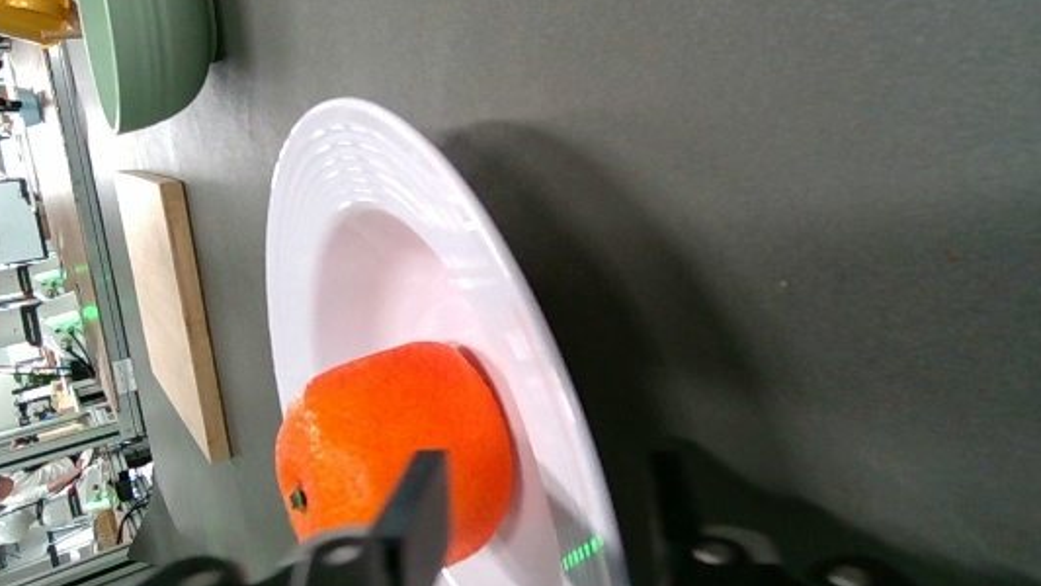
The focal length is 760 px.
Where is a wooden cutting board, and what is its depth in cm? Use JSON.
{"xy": [153, 202], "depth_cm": 63.0}
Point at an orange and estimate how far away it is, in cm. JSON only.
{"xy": [405, 399], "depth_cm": 20.1}
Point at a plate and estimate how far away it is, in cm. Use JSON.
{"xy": [387, 256], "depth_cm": 23.8}
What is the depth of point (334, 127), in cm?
20.6
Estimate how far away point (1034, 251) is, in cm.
10.3
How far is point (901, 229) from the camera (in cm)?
11.8
